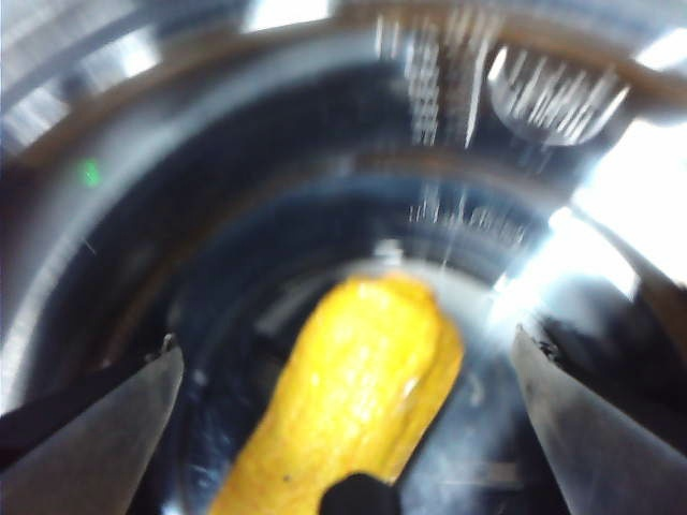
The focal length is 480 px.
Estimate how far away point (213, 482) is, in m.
0.159
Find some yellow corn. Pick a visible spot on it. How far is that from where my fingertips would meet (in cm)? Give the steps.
Where the fingertips would meet: pixel (351, 349), depth ≈ 13.4 cm
Yellow corn: pixel (364, 385), depth ≈ 11.3 cm
Forward = object depth - fingertip depth = 11.3 - 13.4 = -2.1 cm
Right of the fingertips ≈ 0.3 cm
Down from the fingertips ≈ 0.4 cm
Total distance = √(forward² + right² + down²) = √((-2.1)² + 0.3² + 0.4²) = 2.2 cm
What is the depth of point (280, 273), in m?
0.175
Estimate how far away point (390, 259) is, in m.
0.179
